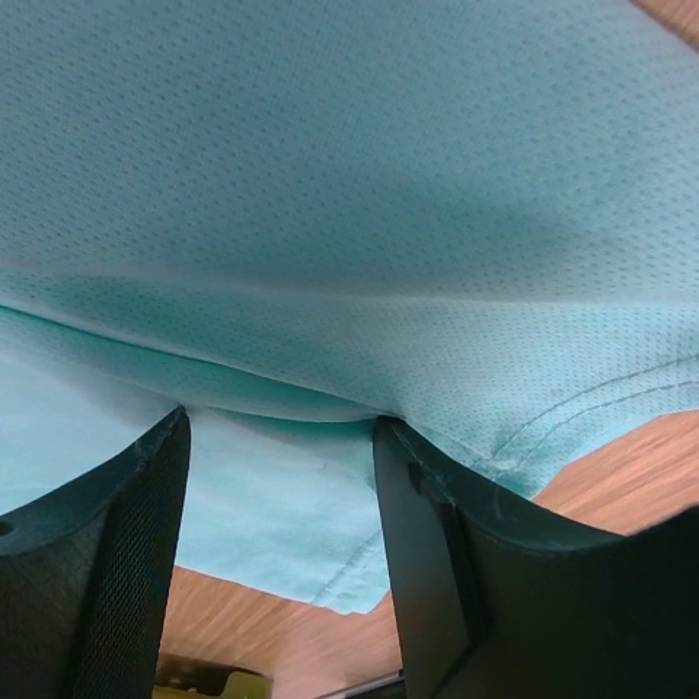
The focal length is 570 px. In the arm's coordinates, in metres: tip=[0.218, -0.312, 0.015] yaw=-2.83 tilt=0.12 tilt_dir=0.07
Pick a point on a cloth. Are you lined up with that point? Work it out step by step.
Cloth: pixel (469, 219)
Spot straight below the gripper: (286, 416)
Gap right in the image ≈ 0.032 m
Gap up in the image ≈ 0.066 m
Image right, in the arm's axes = (cos(yaw), sin(yaw)) = (cos(-2.83), sin(-2.83)) = (-0.952, -0.307)
Image up, in the arm's axes = (-sin(yaw), cos(yaw)) = (0.307, -0.952)
Move = gap right × image right + gap up × image up = 0.032 × (-0.952, -0.307) + 0.066 × (0.307, -0.952) = (-0.010, -0.073) m
Target = tip + move = (0.218, -0.312) + (-0.010, -0.073) = (0.208, -0.385) m
Length of the move = √((-0.010)² + (-0.073)²) = 0.074 m
Lined up (within 0.02 m)? 0.074 ≥ 0.02, so no
